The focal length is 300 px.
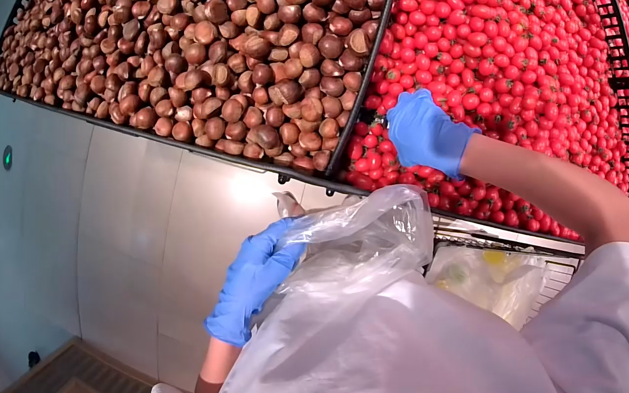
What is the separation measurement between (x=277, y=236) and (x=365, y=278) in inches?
5.14

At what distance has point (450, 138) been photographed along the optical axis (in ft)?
0.943

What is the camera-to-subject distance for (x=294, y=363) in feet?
0.780

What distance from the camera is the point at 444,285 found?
71.8 centimetres

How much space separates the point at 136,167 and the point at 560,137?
159.9 centimetres

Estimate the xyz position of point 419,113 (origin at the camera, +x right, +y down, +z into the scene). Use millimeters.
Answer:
(123, -96, 332)

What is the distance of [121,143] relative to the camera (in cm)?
129.7

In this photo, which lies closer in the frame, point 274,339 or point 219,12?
point 274,339

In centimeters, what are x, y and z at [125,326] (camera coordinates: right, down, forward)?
(-103.4, 72.9, 131.3)

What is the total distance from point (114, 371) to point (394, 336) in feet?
6.051

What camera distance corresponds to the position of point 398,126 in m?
0.361

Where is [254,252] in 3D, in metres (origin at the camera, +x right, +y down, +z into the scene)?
(-0.063, 0.059, 0.313)

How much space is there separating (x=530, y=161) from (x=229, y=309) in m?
0.338

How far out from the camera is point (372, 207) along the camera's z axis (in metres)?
0.324

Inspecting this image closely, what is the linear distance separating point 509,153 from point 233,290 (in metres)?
0.312

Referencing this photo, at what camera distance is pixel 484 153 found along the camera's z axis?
0.262 m

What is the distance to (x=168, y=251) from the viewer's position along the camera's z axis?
137.1 cm

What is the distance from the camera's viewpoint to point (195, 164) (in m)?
1.397

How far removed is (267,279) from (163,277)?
52.69 inches
